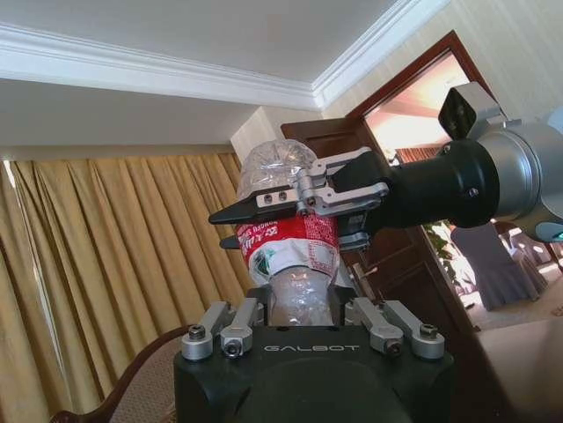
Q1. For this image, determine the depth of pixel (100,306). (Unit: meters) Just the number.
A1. 2.03

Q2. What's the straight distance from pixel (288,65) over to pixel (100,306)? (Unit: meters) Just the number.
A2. 2.08

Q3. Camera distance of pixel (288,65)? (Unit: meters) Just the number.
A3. 2.59

